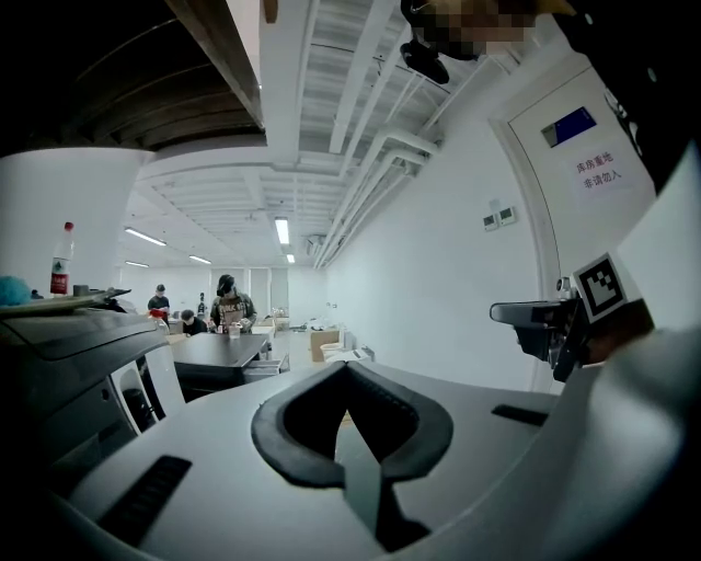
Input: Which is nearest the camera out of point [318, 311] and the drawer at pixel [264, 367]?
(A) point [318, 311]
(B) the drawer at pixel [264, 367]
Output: B
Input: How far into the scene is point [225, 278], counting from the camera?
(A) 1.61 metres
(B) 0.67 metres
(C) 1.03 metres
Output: A
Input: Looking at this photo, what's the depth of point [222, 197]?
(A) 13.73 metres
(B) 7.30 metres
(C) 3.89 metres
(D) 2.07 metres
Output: D
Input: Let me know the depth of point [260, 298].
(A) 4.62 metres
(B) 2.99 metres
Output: A
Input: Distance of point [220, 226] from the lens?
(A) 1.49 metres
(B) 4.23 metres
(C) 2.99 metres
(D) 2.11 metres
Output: C
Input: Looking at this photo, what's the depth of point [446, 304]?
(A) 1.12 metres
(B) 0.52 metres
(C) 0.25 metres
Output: A
